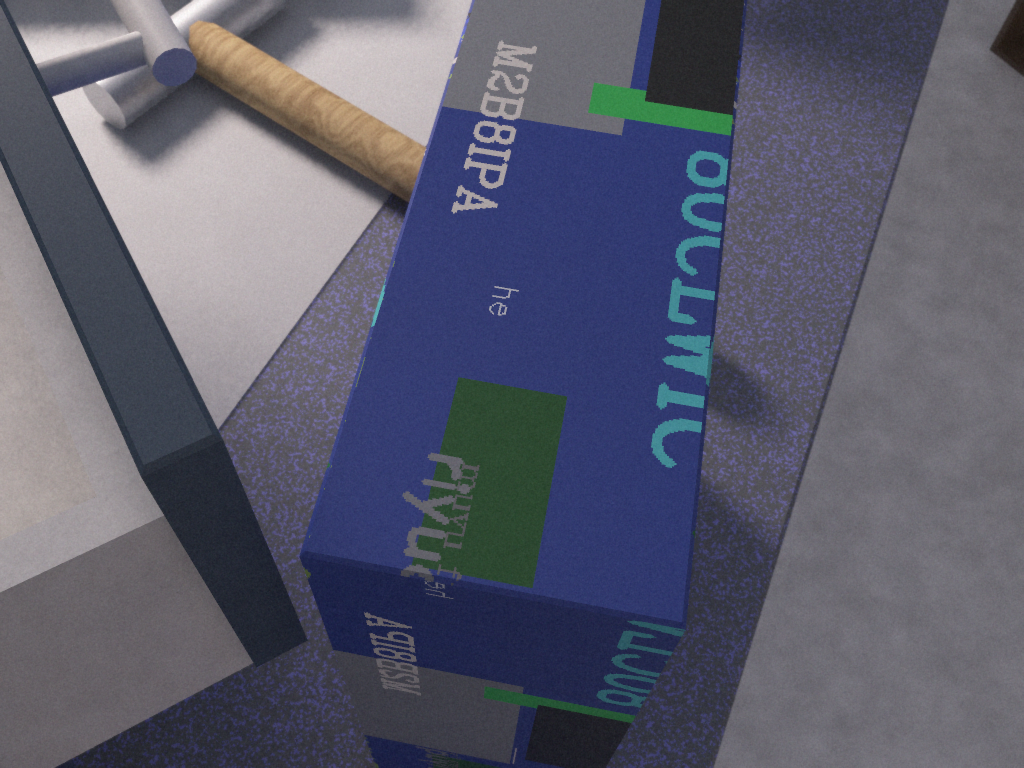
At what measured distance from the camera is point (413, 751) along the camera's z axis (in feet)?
0.889

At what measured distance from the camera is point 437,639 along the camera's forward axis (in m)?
0.184

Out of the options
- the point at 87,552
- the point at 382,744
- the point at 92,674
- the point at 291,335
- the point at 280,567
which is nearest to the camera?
the point at 87,552

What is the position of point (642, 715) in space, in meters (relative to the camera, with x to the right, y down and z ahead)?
(0.044, 0.113, 0.352)

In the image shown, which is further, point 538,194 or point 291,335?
point 291,335

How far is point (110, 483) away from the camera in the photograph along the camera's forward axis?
0.524 feet

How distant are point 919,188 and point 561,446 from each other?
1762 millimetres

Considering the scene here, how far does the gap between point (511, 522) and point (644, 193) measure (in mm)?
75

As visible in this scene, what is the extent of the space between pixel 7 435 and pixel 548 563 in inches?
6.03

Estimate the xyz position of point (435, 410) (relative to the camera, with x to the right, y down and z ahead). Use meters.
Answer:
(-0.013, 0.004, 0.174)

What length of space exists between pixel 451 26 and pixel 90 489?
0.360 m

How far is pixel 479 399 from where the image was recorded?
0.176 m

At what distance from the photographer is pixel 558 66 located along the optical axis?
0.219 metres

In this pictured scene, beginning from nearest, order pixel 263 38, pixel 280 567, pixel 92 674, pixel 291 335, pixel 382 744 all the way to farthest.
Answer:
pixel 92 674, pixel 382 744, pixel 280 567, pixel 291 335, pixel 263 38

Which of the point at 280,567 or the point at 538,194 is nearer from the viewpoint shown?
the point at 538,194

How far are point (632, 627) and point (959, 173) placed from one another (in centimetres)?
183.1

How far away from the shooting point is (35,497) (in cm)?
23.9

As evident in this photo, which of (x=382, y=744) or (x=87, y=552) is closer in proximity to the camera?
(x=87, y=552)

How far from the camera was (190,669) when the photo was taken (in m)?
0.209

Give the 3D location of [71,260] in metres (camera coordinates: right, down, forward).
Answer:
(-0.068, -0.019, 0.160)

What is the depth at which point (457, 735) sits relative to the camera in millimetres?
246

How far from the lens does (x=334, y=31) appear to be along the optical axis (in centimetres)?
52.1

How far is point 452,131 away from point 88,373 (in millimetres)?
85
